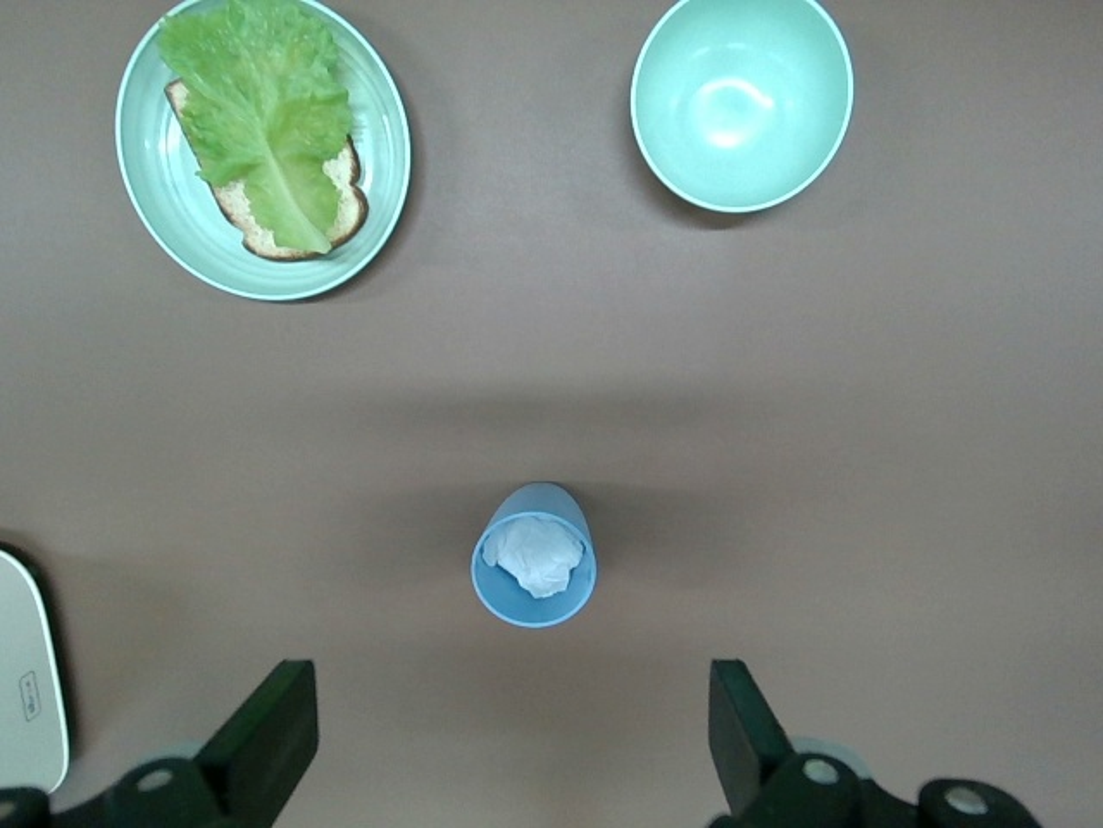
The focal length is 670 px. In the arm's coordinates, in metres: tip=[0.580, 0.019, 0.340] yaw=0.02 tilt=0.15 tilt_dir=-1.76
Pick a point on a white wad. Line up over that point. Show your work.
White wad: pixel (535, 558)
Spot straight below the gripper: (557, 396)
Gap right in the image ≈ -0.015 m
Gap up in the image ≈ -0.105 m
Image right, in the arm's axes = (cos(yaw), sin(yaw)) = (cos(0.02), sin(0.02)) = (1.000, 0.020)
Image up, in the arm's axes = (-sin(yaw), cos(yaw)) = (-0.020, 1.000)
Move = gap right × image right + gap up × image up = -0.015 × (1.000, 0.020) + (-0.105) × (-0.020, 1.000) = (-0.013, -0.105) m
Target = tip + move = (0.580, 0.019) + (-0.013, -0.105) = (0.567, -0.086) m
Distance to move = √((-0.013)² + (-0.105)²) = 0.106 m
Lined up to begin with (within 0.02 m)? 0.106 ≥ 0.02, so no
